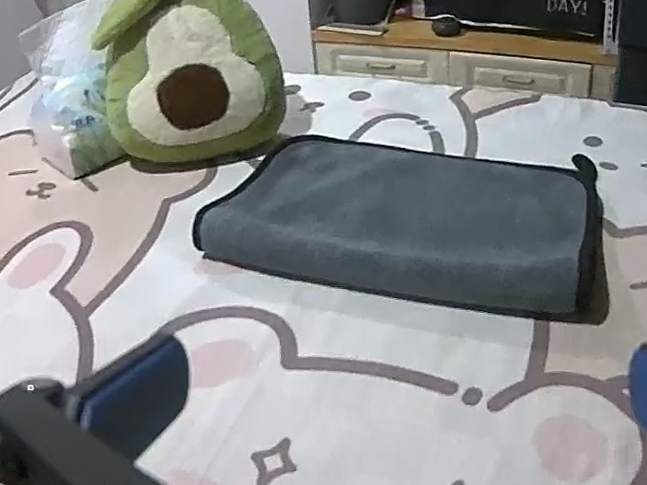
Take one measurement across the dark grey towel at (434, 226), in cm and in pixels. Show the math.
Actual span ≈ 31.2 cm
Edge pixels: (203, 208), (599, 239)
Apparent span = sqrt((599 - 203)^2 + (239 - 208)^2) = 397 px
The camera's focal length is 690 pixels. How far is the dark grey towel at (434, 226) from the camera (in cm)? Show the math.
Depth = focal length * actual span / apparent span = 690 * 31.2 / 397 = 54.2 cm
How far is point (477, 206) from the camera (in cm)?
56.2
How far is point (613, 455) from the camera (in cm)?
36.2
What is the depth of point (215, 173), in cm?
64.1
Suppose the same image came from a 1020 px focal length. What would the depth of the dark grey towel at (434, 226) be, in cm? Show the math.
Depth = focal length * actual span / apparent span = 1020 * 31.2 / 397 = 80.2 cm
